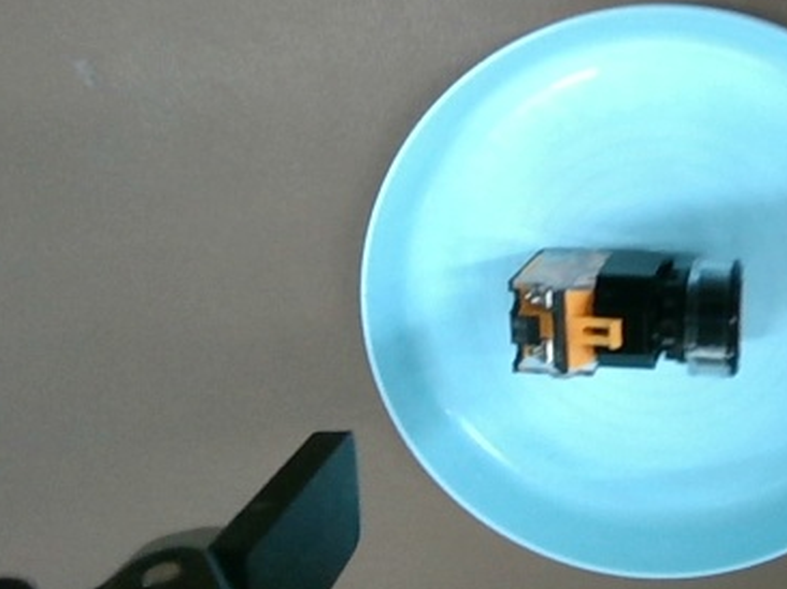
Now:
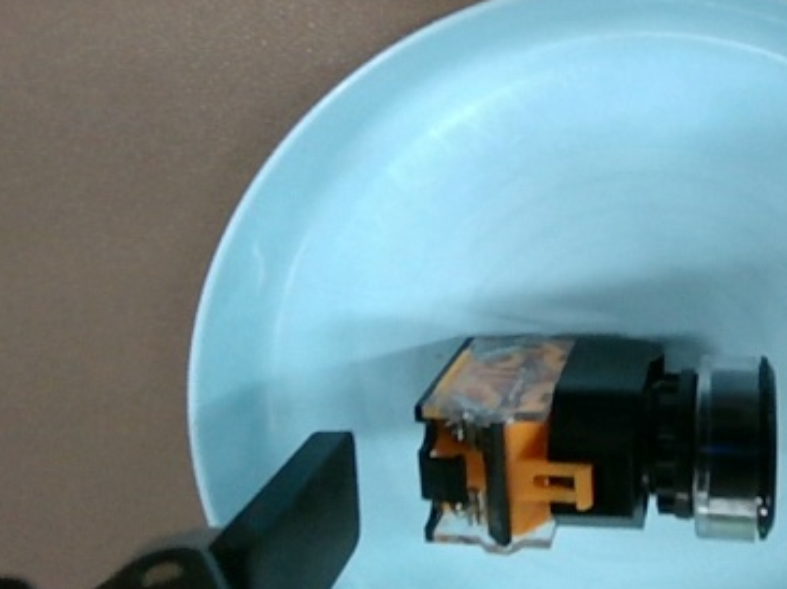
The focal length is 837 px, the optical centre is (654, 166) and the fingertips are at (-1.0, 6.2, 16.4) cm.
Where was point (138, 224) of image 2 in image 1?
[326, 171]
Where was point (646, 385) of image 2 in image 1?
[657, 274]
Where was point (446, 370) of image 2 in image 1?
[526, 265]
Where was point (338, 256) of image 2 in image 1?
[456, 193]
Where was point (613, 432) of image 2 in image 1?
[634, 300]
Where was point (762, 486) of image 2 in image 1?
[729, 338]
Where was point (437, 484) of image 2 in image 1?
[521, 334]
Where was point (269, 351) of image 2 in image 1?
[412, 259]
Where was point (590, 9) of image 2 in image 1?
[625, 28]
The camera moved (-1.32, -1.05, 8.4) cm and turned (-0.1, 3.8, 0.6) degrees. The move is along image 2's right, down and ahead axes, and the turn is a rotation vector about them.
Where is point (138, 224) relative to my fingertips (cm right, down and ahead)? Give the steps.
In image 1: (326, 171)
Lens distortion: small
Without the rotation = (326, 171) rotated by (0.1, -3.8, -0.6) degrees = (260, 173)
Parallax in x = 260 - 138 = 122 px
Pixels from centre = 260 - 654 = -394 px
Depth = (focal length * move right - pixels from centre * move ahead) / parallax = (837 * (-1.32) - (-394) * 8.4) / 122 = (-1104.84 - (-3309.6)) / 122 = 2204.76 / 122 = 18.1 cm
Right of the camera = (x - centre x) * depth / focal length = (138 - 654) * 18.1 / 837 = -11.2 cm
Down from the camera = (y - centre y) * depth / focal length = (224 - 166) * 18.1 / 837 = 1.3 cm
Offset = (right, down, depth) - fingertips = (-11.2, 1.3, 18.1) - (-1.0, 6.2, 16.4) = (-10.2, -4.9, 1.7) cm
Would closing now pinch that exact spot? no
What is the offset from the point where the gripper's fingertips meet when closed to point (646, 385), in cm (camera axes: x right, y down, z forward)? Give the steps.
In image 1: (657, 274)
Lens distortion: small
Without the rotation = (657, 274) rotated by (0.1, -3.8, -0.6) degrees = (603, 273)
Parallax in y = 273 - 385 = -112 px
Pixels from centre = 273 - 166 = 107 px
Depth = (focal length * move down - pixels from centre * move ahead) / parallax = (837 * (-1.05) - 107 * 8.4) / (-112) = (-878.85 - 898.8) / (-112) = -1777.65 / (-112) = 15.9 cm
Right of the camera = (x - centre x) * depth / focal length = (646 - 654) * 15.9 / 837 = -0.2 cm
Down from the camera = (y - centre y) * depth / focal length = (385 - 166) * 15.9 / 837 = 4.2 cm
Offset = (right, down, depth) - fingertips = (-0.2, 4.2, 15.9) - (-1.0, 6.2, 16.4) = (0.8, -2.0, -0.5) cm
Would closing now pinch that exact spot? no
